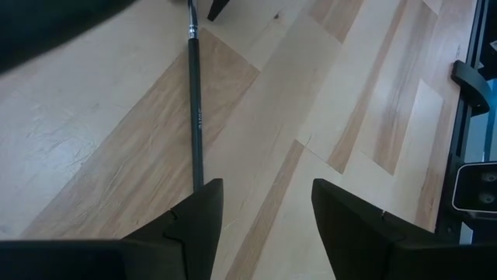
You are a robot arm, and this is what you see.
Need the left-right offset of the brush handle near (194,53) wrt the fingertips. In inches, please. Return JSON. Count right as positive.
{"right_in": -1.8}

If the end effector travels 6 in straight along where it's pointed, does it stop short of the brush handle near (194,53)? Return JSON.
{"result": false}

